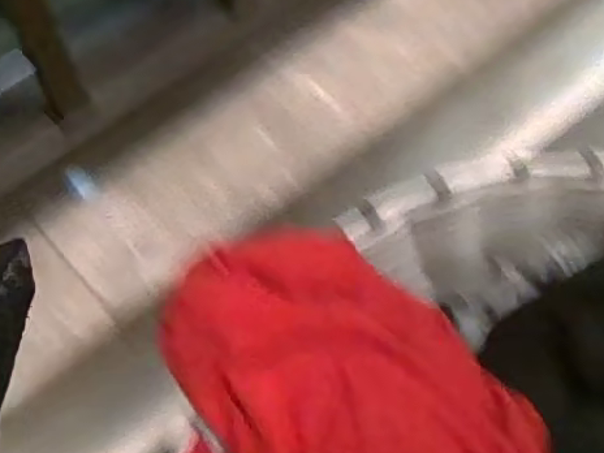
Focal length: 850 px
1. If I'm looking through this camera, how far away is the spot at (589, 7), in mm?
652 mm
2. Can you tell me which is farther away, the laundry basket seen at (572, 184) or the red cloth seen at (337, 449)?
The laundry basket
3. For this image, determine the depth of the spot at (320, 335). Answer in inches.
14.6 in
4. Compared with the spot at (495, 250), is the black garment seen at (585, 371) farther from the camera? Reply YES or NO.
NO
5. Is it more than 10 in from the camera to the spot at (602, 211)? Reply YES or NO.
YES
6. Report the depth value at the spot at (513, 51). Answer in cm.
61.3 cm
